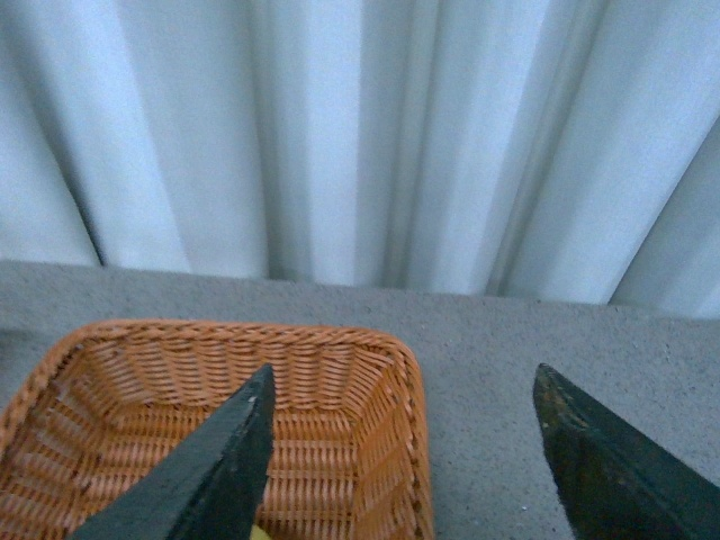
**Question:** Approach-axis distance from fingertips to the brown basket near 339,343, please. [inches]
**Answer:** Roughly 6.7 in ahead of the tips.

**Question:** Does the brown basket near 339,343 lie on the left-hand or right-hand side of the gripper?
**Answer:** I'd say left.

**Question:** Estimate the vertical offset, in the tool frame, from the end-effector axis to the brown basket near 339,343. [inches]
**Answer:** The gripper should go 5.0 in down.

